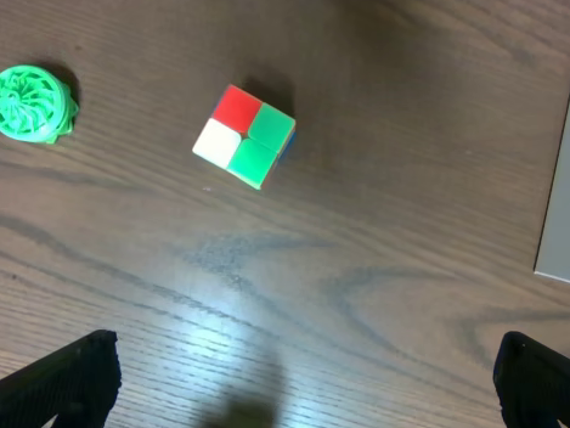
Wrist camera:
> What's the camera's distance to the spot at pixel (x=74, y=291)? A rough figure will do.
The spot at pixel (x=74, y=291) is at a depth of 303 mm.
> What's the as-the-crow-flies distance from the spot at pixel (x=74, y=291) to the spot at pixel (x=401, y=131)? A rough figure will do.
The distance of the spot at pixel (x=74, y=291) from the spot at pixel (x=401, y=131) is about 278 mm.
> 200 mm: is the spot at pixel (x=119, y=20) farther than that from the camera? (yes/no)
Yes.
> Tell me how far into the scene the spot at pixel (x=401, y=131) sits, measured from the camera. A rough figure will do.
Along the camera's viewing axis, the spot at pixel (x=401, y=131) is 304 mm out.
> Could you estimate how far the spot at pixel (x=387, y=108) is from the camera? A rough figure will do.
The camera sees the spot at pixel (x=387, y=108) at a depth of 304 mm.
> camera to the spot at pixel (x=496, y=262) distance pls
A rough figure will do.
From the lens, the spot at pixel (x=496, y=262) is about 310 mm away.
